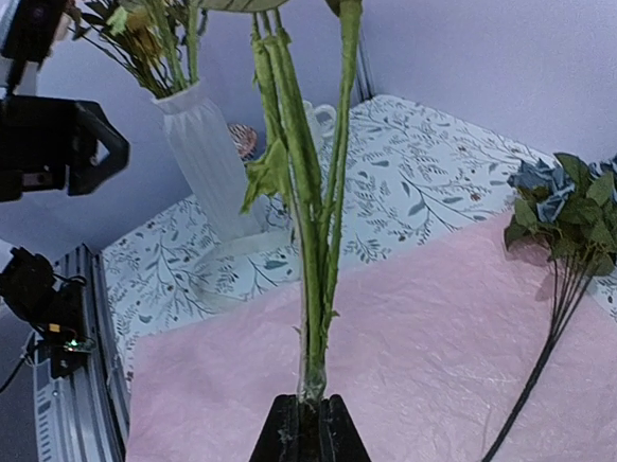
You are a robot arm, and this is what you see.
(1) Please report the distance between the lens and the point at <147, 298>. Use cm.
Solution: About 49.3 cm
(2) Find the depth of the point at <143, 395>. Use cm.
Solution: About 37.1 cm
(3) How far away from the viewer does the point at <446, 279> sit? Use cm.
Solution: About 39.2 cm
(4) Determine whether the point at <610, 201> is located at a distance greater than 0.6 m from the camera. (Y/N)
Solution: N
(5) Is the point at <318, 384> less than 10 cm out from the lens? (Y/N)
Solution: Y
